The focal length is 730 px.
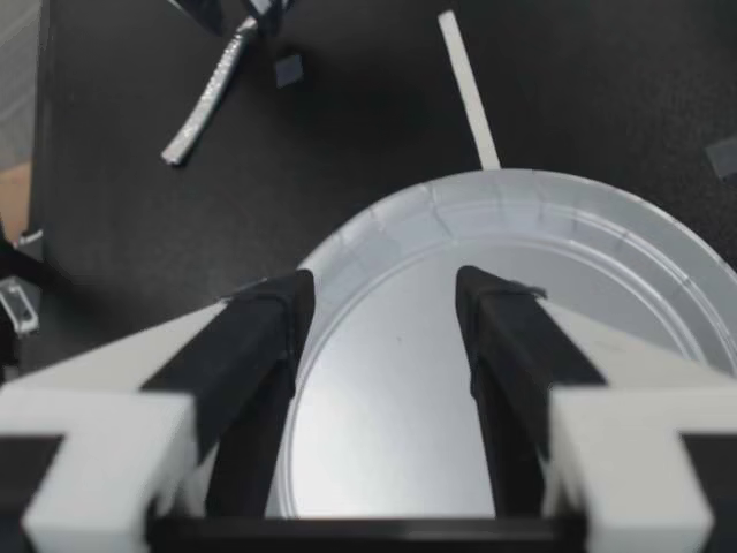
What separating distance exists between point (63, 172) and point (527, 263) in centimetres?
34.6

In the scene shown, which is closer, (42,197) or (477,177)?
(477,177)

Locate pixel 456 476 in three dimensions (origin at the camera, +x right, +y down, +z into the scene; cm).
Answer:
(4.1, 8.5, 32.9)

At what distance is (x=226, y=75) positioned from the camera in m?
0.493

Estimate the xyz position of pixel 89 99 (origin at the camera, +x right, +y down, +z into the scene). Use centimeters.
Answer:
(-20.5, -13.9, 54.5)

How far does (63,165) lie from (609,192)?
0.380 metres

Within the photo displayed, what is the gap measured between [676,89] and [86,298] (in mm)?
361

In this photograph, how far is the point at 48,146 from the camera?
54.2 centimetres

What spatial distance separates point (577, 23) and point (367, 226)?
160mm

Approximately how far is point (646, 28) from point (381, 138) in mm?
151

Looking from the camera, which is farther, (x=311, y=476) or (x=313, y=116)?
(x=313, y=116)

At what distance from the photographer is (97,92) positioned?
0.544 metres

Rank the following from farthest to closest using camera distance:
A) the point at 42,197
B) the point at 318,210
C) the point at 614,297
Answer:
the point at 42,197 > the point at 318,210 > the point at 614,297

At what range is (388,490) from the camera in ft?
1.113

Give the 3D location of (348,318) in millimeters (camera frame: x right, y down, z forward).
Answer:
(-9, 16, 383)

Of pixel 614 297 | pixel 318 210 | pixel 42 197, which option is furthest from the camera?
pixel 42 197

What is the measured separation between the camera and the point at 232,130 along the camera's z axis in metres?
0.472

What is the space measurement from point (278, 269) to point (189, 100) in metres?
0.162

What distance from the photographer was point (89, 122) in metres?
0.534

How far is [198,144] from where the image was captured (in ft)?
1.574

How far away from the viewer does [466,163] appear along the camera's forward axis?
39.2cm

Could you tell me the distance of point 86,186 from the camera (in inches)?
19.99

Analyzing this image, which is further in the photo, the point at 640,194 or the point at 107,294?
the point at 107,294
